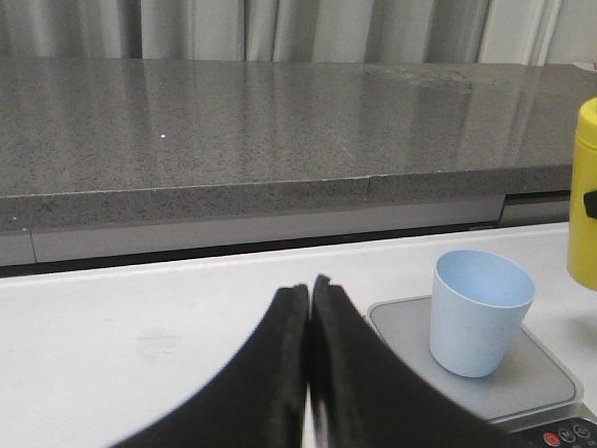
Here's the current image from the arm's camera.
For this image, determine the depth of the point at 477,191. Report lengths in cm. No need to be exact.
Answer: 65
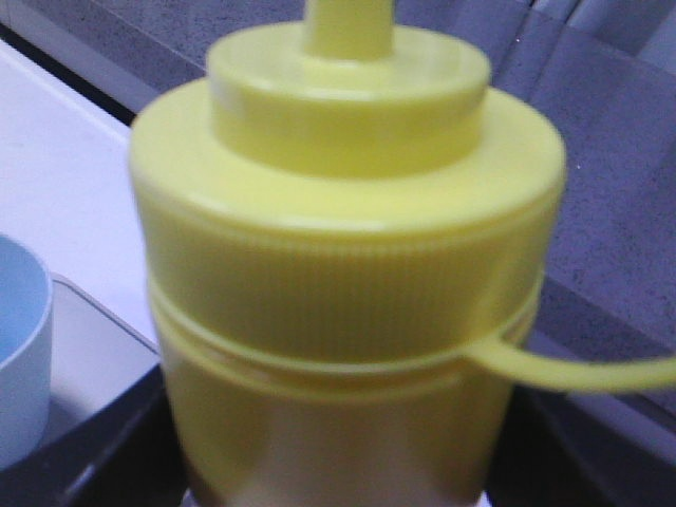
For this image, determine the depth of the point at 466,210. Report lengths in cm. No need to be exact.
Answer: 6
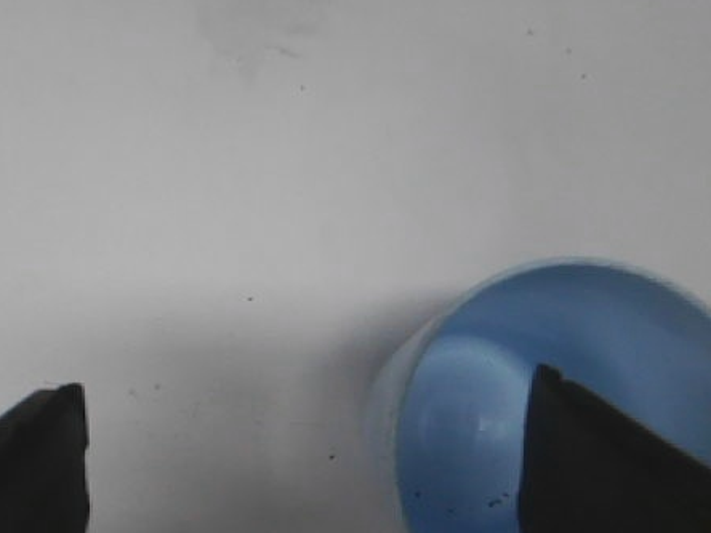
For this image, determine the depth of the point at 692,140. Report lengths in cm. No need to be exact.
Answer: 25
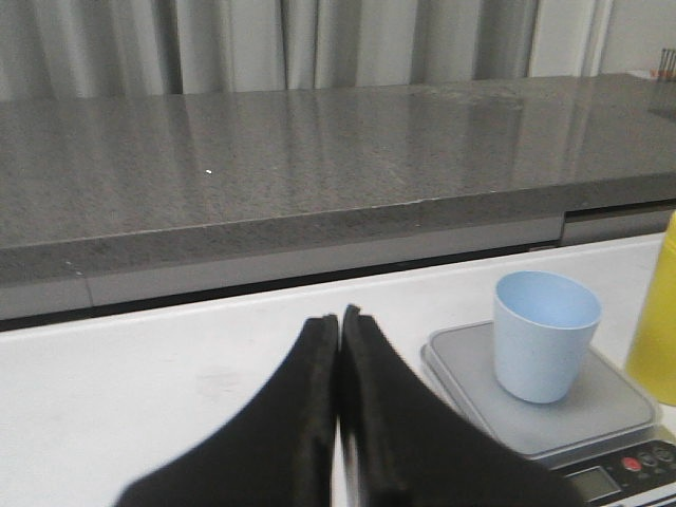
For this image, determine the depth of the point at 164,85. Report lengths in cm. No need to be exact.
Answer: 105
